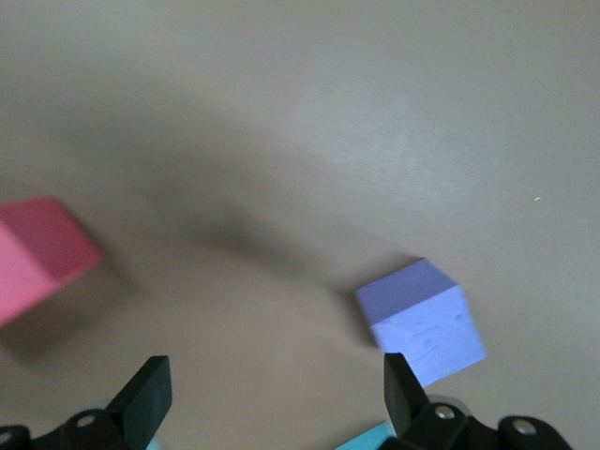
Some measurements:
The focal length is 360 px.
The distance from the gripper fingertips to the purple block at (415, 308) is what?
About 10.2 cm straight-line.
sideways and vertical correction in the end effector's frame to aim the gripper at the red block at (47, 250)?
Shift 15.5 cm left and 3.5 cm up.
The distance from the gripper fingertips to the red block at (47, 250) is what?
About 17.7 cm straight-line.
